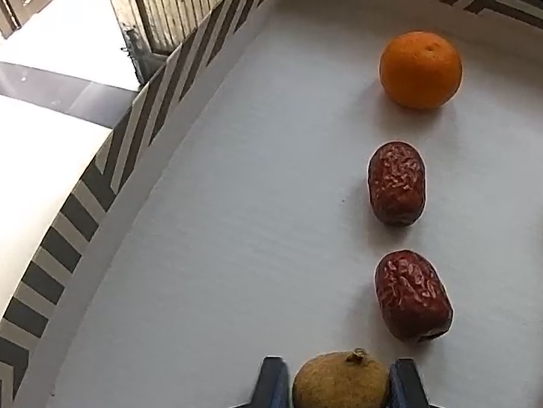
Does the date appear to the left or to the right of the striped-rimmed tray at pixel (x=95, y=195) in the frame? Right
I need to know whether the date is too wide for fingers that open to 3 cm. Is it? Write 1 for yes and 0 for no. 0
